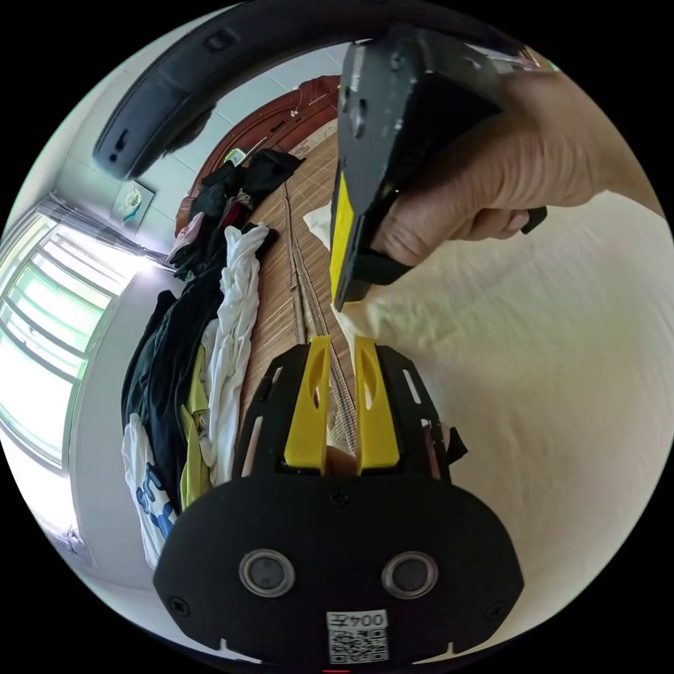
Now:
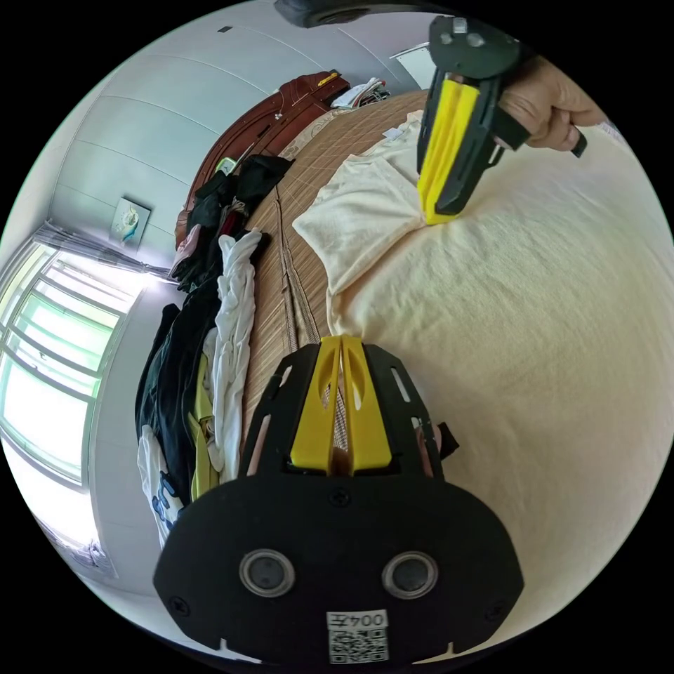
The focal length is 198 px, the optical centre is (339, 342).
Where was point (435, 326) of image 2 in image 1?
[448, 336]
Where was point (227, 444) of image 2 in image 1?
[222, 439]
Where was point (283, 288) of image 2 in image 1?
[292, 286]
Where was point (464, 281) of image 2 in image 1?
[477, 300]
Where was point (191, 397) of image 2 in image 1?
[185, 389]
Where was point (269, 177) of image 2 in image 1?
[278, 173]
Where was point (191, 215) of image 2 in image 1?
[195, 202]
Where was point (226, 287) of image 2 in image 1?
[230, 279]
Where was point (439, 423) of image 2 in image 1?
[450, 427]
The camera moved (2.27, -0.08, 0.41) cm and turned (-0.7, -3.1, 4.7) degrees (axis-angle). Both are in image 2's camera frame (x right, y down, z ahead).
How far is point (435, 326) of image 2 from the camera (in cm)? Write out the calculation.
Same point in image 1: (448, 336)
Lens distortion: too large to triangulate
Depth ≈ 12.6 cm
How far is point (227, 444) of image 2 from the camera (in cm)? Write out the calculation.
Same point in image 1: (222, 439)
Lens distortion: too large to triangulate
Depth ≈ 26.7 cm
